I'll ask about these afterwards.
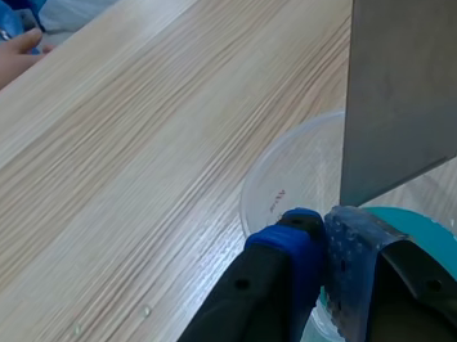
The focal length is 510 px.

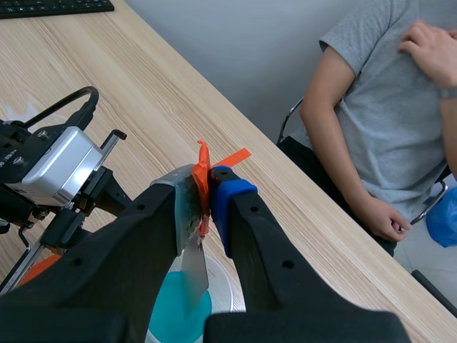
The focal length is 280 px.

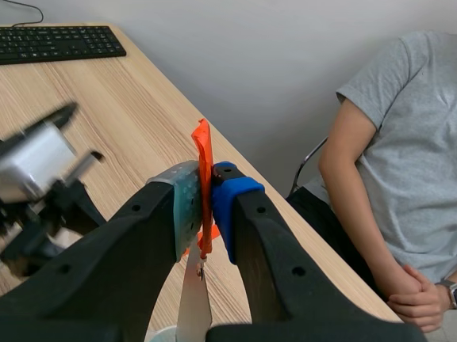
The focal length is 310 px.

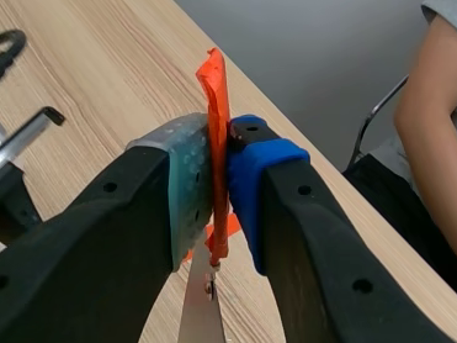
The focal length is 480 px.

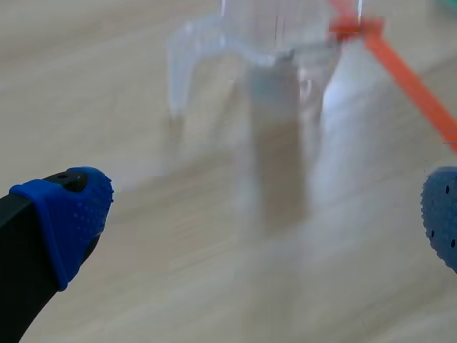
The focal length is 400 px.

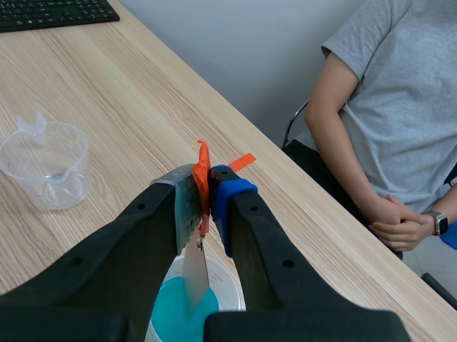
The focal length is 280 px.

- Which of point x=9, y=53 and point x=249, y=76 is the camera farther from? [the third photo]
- Point x=249, y=76.
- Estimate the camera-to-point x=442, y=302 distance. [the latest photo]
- 44.3 cm.
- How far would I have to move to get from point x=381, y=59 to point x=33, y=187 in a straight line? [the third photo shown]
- 76.3 cm.
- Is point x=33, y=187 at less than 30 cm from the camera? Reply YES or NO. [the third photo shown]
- YES.
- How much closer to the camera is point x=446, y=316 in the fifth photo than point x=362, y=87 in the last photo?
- 46.4 cm.
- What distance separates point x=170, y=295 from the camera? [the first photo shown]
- 25.3 cm.
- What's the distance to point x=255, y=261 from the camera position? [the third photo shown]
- 8.1 cm.
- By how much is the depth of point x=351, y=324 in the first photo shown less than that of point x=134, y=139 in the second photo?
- 36.0 cm.
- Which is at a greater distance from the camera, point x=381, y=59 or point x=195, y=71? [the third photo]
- Point x=195, y=71.
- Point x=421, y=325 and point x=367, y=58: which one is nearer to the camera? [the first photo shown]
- Point x=421, y=325.
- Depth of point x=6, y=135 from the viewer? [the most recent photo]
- 41.6 cm.
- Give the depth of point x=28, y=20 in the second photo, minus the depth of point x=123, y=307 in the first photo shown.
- 30.4 cm.
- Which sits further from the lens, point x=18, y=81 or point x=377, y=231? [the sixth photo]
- Point x=377, y=231.
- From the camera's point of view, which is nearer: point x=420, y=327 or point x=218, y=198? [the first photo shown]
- Point x=420, y=327.
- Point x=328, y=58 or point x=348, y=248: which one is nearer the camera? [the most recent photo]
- Point x=348, y=248.
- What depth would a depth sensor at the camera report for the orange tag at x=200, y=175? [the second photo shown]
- 11.8 cm.
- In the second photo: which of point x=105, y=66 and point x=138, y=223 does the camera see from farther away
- Point x=105, y=66.
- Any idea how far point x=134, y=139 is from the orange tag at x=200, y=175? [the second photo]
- 38.4 cm.
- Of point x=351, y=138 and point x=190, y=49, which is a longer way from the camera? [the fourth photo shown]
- Point x=351, y=138.
